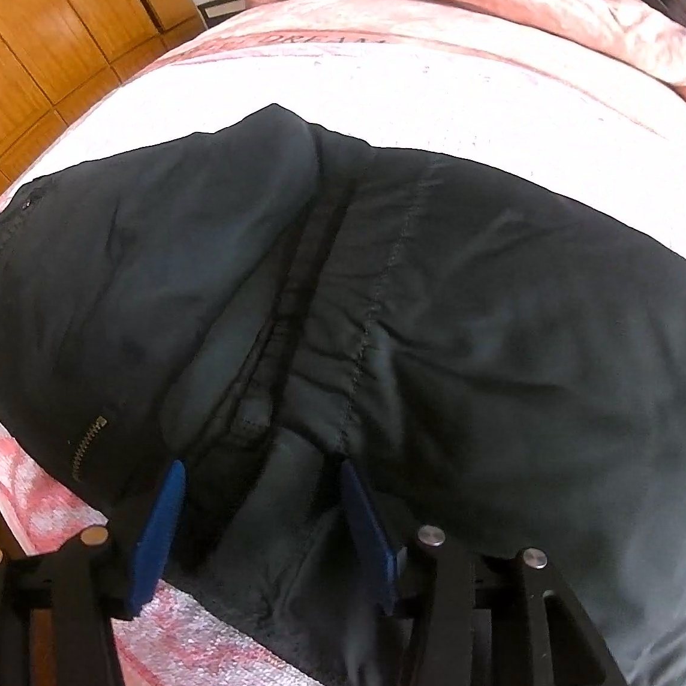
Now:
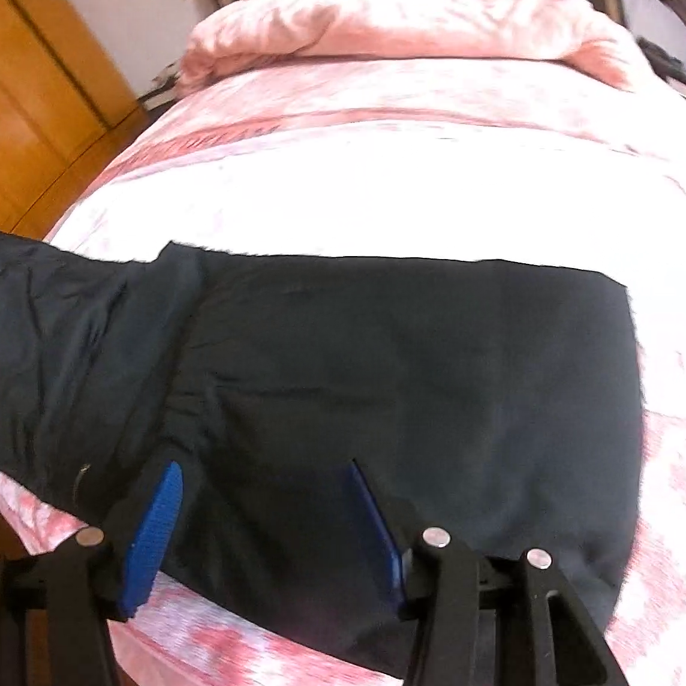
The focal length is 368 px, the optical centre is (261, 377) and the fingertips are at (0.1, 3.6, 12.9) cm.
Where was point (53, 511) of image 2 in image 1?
[40, 473]
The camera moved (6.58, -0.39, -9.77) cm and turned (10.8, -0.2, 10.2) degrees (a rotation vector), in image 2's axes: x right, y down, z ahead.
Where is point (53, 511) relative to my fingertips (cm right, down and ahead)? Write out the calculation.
In image 1: (40, 473)
Lens distortion: too large to triangulate
Depth ≈ 26.9 cm
Right of the camera ≈ -18.2 cm
Down from the camera ≈ 11.7 cm
From the fingertips = (right, down, depth) − fingertips = (-18.2, 11.7, 26.9) − (0.1, 3.6, 12.9) = (-18.3, 8.1, 14.0) cm
If I closed now, would that point be between the fingertips? no
